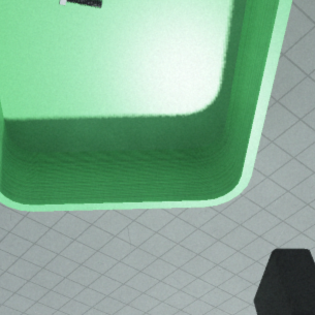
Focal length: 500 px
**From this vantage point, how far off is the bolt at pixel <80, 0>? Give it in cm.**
roughly 21.5 centimeters

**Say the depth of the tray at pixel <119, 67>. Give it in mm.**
roughly 243 millimeters

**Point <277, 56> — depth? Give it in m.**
roughly 0.201 meters

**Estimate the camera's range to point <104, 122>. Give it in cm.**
roughly 26.3 centimeters

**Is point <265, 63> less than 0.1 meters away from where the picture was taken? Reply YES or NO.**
NO

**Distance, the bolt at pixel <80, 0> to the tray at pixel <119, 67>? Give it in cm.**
roughly 4.0 centimeters

